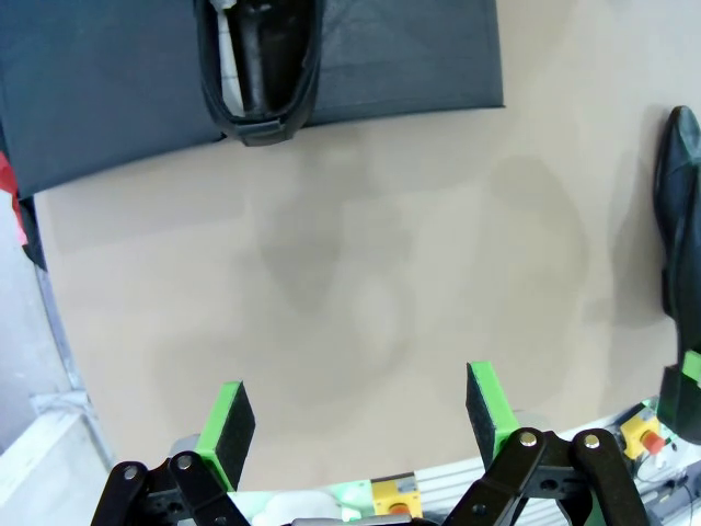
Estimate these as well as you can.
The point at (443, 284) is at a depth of 38.0 cm.
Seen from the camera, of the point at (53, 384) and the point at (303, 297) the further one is the point at (53, 384).
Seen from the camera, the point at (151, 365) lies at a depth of 38.1 cm.
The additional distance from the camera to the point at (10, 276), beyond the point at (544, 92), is 88.4 cm.
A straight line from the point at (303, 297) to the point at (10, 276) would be 164.3 cm long.
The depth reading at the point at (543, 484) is 8.6 cm.
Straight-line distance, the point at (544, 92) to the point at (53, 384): 193.4 cm.
